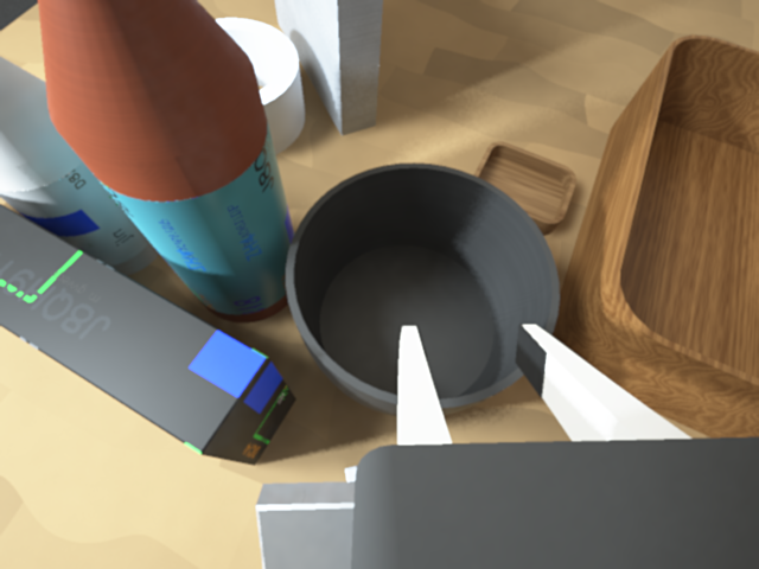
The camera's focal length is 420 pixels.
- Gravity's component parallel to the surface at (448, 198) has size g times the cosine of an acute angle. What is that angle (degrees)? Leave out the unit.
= 3
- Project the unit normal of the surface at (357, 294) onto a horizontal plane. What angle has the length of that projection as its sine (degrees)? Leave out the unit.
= 0
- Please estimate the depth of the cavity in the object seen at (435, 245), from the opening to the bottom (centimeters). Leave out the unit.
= 7
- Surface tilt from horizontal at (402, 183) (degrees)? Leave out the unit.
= 89
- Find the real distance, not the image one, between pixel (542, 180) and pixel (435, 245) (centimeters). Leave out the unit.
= 11
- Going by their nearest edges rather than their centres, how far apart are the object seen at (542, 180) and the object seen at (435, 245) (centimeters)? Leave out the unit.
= 5
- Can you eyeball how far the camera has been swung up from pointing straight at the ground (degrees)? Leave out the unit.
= 26
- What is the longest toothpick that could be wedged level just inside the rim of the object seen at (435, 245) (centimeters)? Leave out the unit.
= 12
